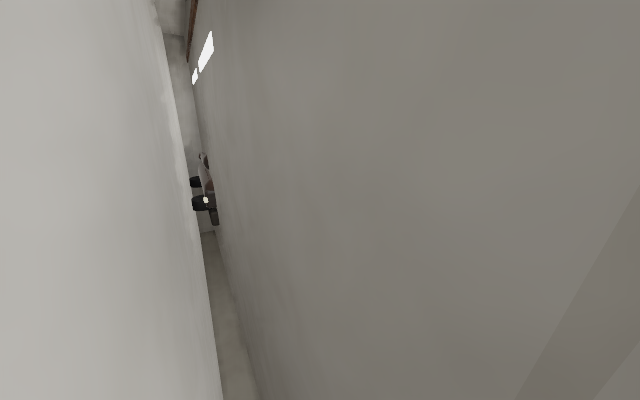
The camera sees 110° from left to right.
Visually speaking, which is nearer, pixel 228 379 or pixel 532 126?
pixel 532 126

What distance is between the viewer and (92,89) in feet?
0.86

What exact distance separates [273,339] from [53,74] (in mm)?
1207

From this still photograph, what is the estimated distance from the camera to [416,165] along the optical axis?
0.25 m

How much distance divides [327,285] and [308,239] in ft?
0.37

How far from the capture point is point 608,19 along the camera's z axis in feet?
0.41

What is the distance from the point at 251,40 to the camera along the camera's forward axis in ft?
2.23

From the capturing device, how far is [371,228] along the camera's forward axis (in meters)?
0.33

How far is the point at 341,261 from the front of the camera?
419 mm

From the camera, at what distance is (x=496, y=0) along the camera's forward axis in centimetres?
16.6

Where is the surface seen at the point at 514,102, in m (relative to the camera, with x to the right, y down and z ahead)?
(0.143, -0.072, 0.166)

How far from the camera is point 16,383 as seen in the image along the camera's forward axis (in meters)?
0.10

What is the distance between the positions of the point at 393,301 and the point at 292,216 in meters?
0.36

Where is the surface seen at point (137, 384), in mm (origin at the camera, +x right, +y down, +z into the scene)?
(-194, 196, 240)

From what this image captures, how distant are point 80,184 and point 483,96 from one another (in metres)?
0.35

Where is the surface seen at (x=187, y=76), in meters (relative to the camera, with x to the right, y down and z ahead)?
(-2.278, -2.123, 3.881)

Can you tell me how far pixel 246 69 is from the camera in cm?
77.5

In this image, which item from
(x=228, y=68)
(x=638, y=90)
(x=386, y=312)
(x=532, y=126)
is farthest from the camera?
(x=228, y=68)

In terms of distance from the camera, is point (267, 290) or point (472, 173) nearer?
point (472, 173)

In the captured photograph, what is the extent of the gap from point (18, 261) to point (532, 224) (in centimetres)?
32.0

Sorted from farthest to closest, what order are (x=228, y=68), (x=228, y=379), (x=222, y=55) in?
(x=228, y=379)
(x=222, y=55)
(x=228, y=68)

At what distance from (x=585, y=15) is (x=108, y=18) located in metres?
0.62

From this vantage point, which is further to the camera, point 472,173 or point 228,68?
point 228,68
